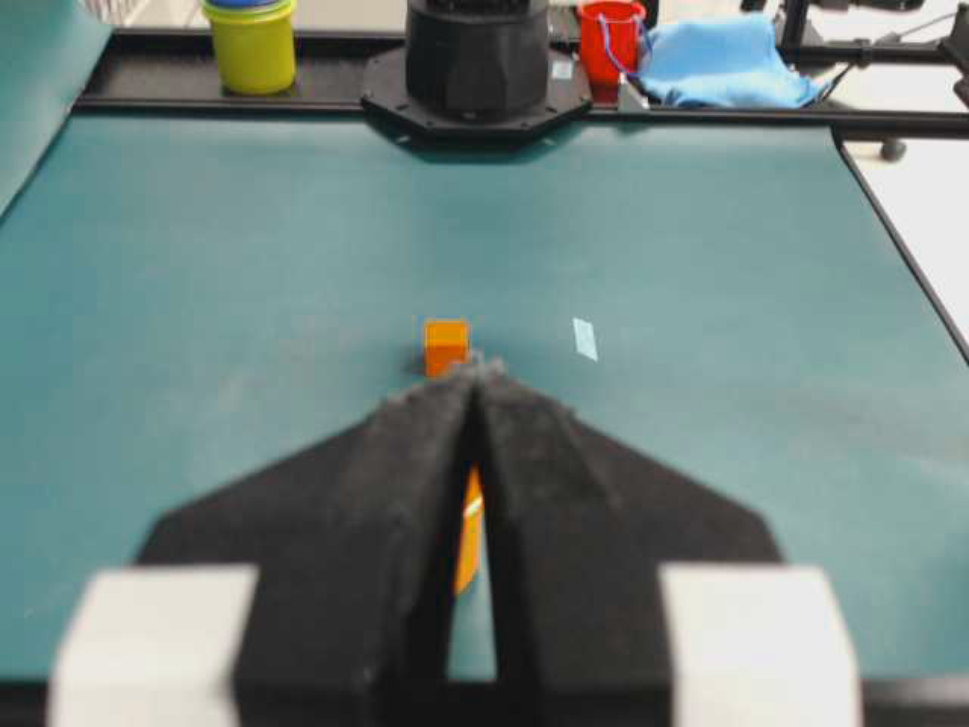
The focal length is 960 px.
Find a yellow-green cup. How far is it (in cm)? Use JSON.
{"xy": [253, 41], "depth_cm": 94.1}
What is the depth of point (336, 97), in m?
0.98
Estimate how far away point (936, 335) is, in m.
0.65
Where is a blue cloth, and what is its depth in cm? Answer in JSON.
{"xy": [729, 61], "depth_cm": 101.4}
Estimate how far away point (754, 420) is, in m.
0.56
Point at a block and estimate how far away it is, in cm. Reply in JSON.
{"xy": [445, 346], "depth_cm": 57.3}
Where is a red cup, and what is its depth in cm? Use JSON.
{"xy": [610, 38], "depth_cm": 103.0}
